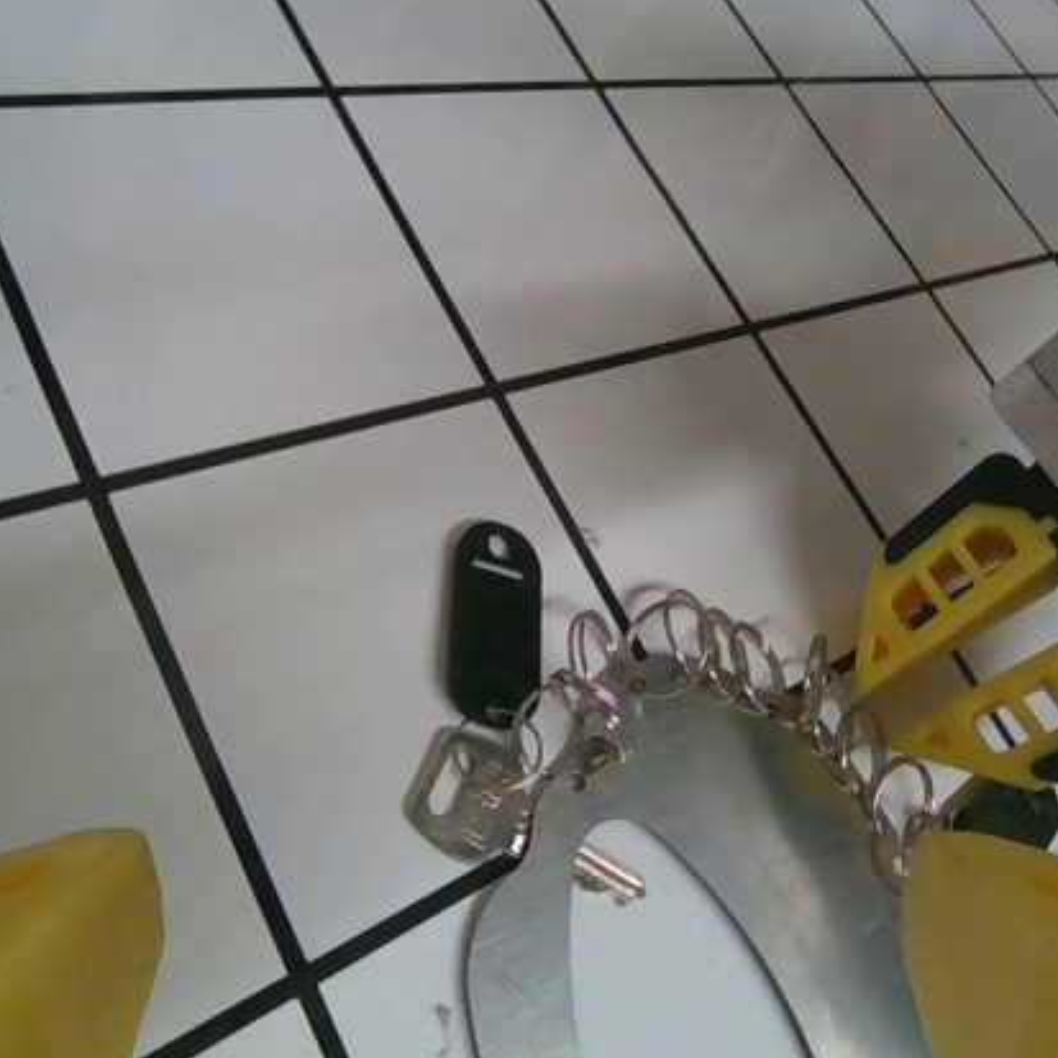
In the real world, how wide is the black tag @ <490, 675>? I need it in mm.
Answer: 21
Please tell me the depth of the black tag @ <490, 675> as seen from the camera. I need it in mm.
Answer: 215
